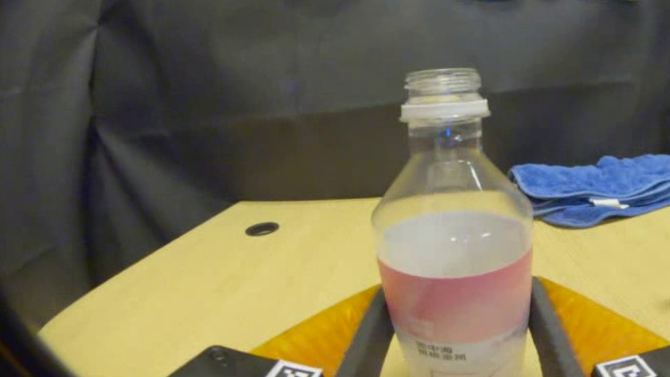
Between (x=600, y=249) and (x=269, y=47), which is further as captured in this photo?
(x=269, y=47)

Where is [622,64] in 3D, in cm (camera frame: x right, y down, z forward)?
(50.8, -25.0, 38.5)

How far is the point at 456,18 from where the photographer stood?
46.3 centimetres

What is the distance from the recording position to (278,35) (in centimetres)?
57.0

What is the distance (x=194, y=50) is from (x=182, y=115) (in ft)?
0.531

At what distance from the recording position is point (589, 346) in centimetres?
7.1

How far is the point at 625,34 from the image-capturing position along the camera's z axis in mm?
362

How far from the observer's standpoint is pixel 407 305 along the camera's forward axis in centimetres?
11.4

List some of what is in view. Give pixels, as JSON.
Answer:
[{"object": "clear uncapped plastic water bottle", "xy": [454, 249]}]

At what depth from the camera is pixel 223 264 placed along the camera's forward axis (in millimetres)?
436

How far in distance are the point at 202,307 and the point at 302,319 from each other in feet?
0.408

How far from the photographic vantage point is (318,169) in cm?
62.6

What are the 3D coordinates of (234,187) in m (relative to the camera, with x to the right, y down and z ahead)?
(-0.224, 0.005, 0.703)

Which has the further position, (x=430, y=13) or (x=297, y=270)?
(x=430, y=13)

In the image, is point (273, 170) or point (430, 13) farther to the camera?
point (273, 170)

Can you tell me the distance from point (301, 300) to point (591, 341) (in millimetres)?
288

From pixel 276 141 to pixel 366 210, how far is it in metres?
0.231

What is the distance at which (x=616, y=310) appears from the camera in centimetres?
17.6
